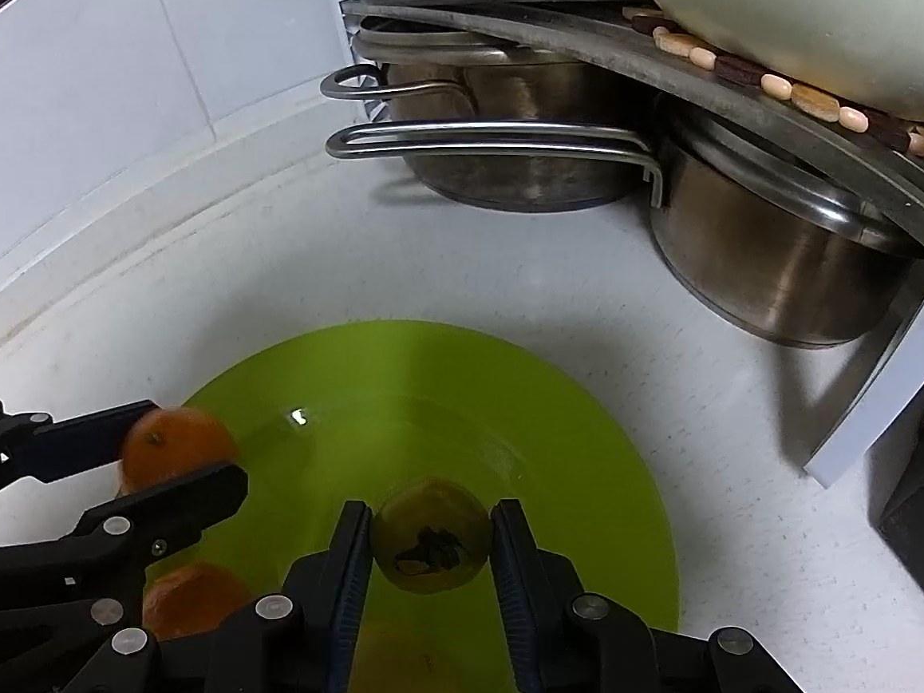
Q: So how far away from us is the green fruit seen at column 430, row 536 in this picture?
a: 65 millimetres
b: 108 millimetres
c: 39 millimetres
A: b
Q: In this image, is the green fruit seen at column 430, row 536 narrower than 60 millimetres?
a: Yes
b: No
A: a
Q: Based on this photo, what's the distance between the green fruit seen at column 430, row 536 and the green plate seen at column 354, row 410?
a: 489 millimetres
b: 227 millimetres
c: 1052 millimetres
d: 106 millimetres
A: d
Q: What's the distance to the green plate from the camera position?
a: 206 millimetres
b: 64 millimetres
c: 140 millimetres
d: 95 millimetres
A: a
